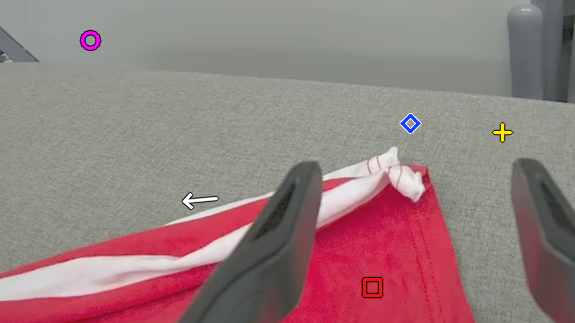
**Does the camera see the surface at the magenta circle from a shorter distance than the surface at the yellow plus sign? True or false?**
False.

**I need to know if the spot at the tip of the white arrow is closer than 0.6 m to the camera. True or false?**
True.

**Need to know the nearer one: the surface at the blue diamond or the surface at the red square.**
The surface at the red square.

